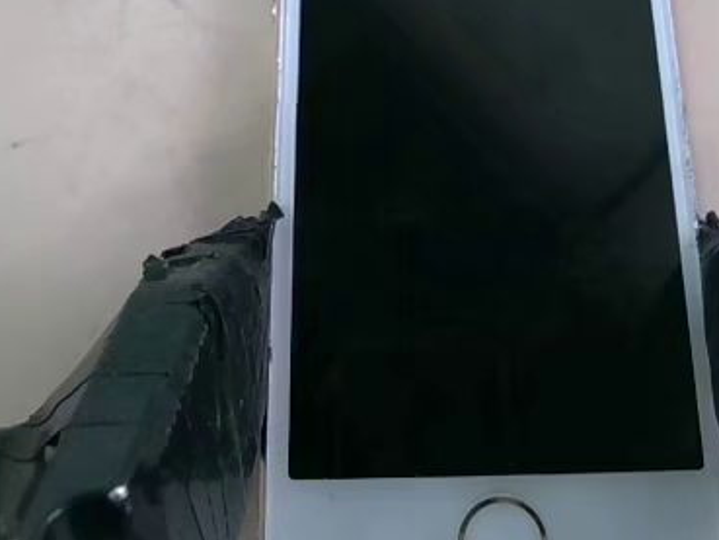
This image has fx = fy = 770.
Input: For this image, is point (406, 505) less than 4 cm away from the camera? Return a boolean.
Output: false
Input: What distance separates point (188, 106) from the camera? Use a full sentence.
Output: Point (188, 106) has a depth from the camera of 11.5 cm.
Input: Need the closer of point (716, 104) and point (427, 439) to the camera. Use a full sentence.
Output: The nearer to the camera, of point (716, 104) and point (427, 439), is point (427, 439).
Input: Point (43, 182) or point (556, 494): which one is nearer the camera? Use a full sentence.
Output: From the camera's viewpoint, the closer of point (43, 182) and point (556, 494) is point (556, 494).
